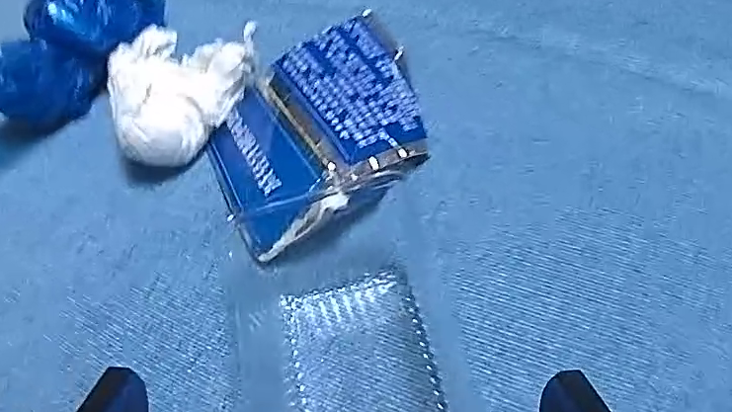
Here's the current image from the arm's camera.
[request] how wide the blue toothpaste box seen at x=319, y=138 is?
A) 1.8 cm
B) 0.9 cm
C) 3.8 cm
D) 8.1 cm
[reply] D) 8.1 cm
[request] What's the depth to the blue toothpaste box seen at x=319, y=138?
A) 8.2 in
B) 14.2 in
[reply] A) 8.2 in
